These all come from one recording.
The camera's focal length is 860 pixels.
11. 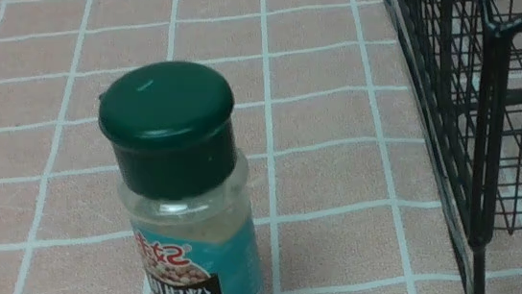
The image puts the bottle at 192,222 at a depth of 23.8 cm.
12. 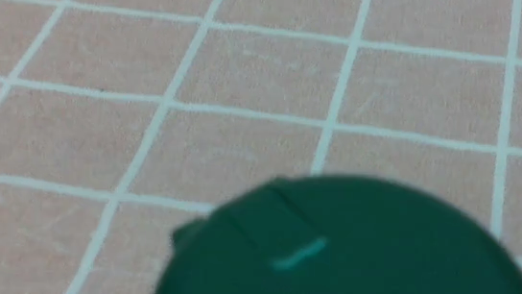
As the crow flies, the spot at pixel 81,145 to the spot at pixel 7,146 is 2.0 cm.
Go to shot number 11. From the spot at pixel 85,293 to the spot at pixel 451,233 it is 13.6 cm.
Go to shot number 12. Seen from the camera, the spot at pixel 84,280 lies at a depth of 20.7 cm.
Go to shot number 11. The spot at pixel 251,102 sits 39.7 cm from the camera.
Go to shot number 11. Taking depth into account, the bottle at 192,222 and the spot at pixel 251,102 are 16.5 cm apart.
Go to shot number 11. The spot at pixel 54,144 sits 38.8 cm from the camera.
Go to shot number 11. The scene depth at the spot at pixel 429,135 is 35.5 cm.
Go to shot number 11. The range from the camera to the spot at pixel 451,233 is 31.6 cm.
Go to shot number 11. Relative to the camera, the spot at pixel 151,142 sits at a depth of 21.9 cm.
